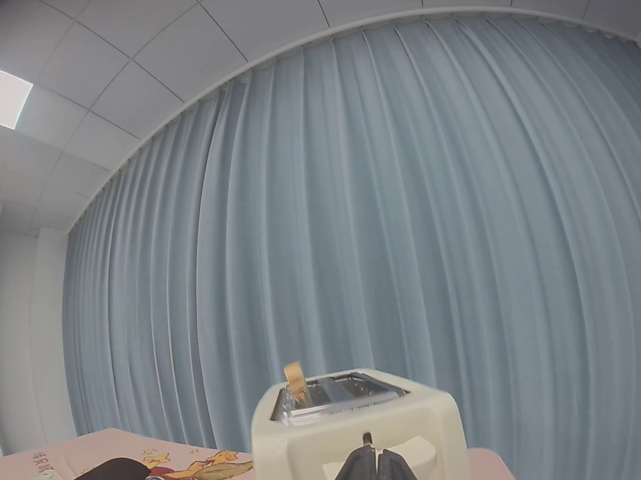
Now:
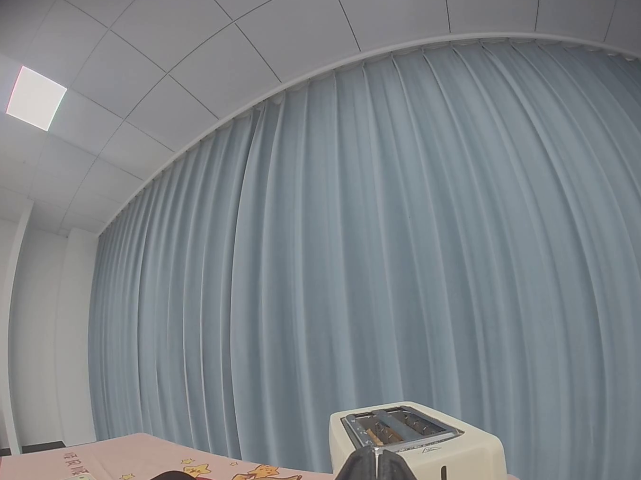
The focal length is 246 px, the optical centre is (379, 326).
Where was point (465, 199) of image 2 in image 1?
[434, 168]
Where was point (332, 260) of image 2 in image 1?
[297, 236]
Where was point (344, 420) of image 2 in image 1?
[282, 390]
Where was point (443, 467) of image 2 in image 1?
[367, 430]
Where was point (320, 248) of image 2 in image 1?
[285, 225]
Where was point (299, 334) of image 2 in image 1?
[267, 315]
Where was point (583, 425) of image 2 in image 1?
[566, 398]
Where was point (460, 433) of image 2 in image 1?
[405, 393]
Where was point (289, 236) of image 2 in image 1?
[254, 215]
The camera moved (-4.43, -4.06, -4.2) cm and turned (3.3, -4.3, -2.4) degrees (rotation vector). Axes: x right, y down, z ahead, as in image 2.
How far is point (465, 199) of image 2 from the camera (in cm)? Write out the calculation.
In image 1: (434, 168)
Lens distortion: too large to triangulate
Depth ≈ 90.0 cm
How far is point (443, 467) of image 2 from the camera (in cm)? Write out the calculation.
In image 1: (367, 430)
Lens distortion: too large to triangulate
Depth ≈ 15.4 cm
